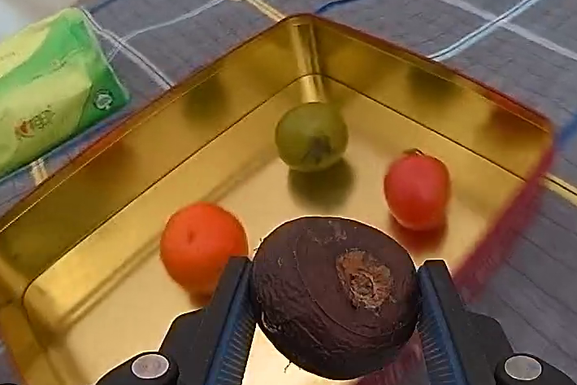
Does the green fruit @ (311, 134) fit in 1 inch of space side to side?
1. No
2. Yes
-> 1
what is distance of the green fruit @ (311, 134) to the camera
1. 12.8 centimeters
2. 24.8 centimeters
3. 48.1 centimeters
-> 2
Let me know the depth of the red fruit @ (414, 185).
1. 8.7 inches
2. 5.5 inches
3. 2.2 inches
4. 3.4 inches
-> 1
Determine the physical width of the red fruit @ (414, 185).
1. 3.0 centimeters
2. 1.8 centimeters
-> 1
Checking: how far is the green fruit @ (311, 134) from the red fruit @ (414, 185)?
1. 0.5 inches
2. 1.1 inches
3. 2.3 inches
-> 3
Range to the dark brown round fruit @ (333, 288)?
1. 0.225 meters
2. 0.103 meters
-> 2
